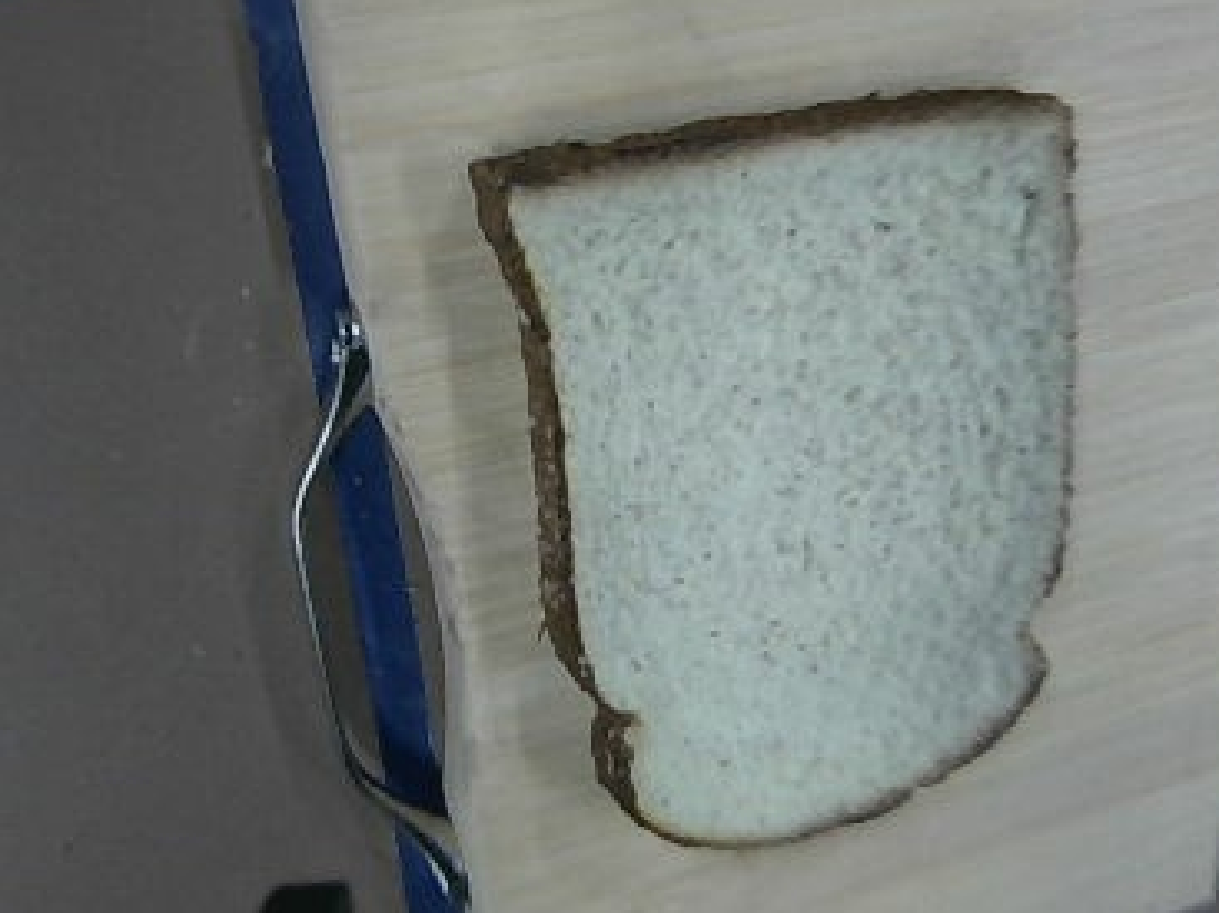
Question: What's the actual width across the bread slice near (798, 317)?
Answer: 9.9cm

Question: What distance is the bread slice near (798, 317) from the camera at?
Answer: 26.5cm

